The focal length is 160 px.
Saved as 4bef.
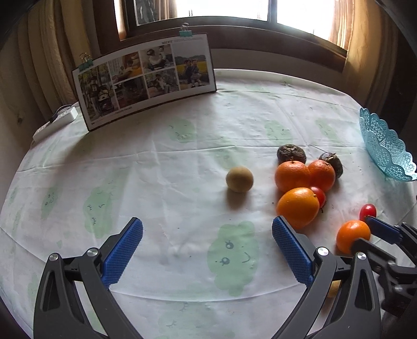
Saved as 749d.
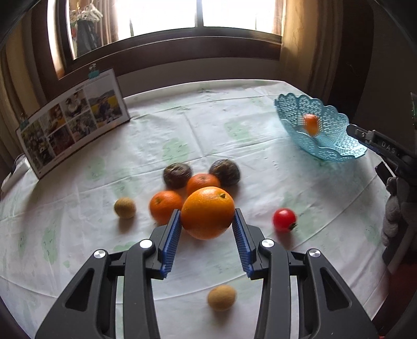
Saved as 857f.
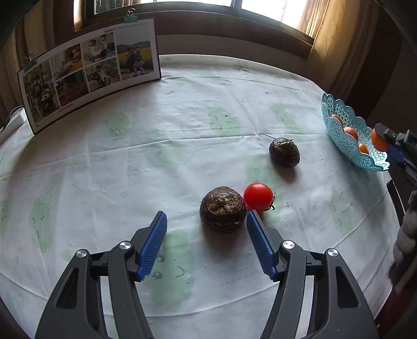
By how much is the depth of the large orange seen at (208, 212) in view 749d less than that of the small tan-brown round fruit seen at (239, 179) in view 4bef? 5 centimeters.
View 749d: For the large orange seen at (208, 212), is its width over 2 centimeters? Yes.
